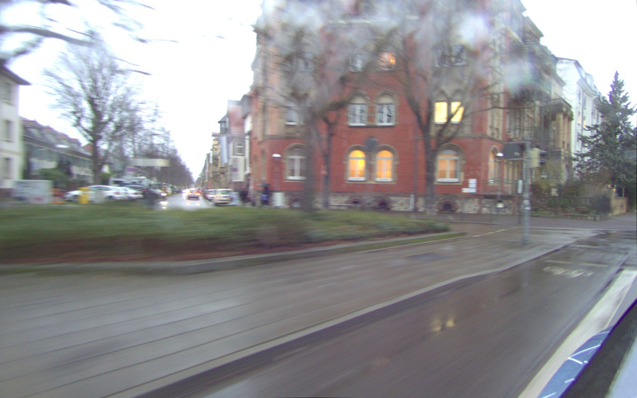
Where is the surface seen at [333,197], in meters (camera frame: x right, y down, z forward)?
(1.49, 0.18, 24.73)

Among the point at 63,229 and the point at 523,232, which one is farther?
the point at 523,232

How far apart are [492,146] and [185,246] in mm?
23162

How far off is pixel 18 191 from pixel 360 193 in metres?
24.5

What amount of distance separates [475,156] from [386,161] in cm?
600

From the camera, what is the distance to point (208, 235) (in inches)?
226

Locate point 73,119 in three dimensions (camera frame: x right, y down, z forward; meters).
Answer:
(-27.52, -8.35, 37.70)

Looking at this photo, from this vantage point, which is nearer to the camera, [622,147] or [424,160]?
[424,160]

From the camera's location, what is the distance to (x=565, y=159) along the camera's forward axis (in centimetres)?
3010

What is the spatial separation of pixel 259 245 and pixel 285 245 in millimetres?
647

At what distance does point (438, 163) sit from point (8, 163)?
34.9m

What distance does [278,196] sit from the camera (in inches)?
853

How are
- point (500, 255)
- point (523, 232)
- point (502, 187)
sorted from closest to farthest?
point (500, 255), point (523, 232), point (502, 187)

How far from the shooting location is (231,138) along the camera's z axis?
50.8 m

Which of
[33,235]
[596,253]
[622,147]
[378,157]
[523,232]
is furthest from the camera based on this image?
[622,147]

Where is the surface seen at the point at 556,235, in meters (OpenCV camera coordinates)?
(9.22, 1.47, 12.52)

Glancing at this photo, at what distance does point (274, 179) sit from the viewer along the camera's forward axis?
24652 mm

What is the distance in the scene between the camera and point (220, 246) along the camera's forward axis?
19.9 feet

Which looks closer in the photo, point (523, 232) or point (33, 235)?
point (33, 235)

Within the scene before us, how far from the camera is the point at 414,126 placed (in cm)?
2379

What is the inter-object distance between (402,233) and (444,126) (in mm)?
12276

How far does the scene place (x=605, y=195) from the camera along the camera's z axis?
69.7ft

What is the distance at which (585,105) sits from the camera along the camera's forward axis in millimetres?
44950
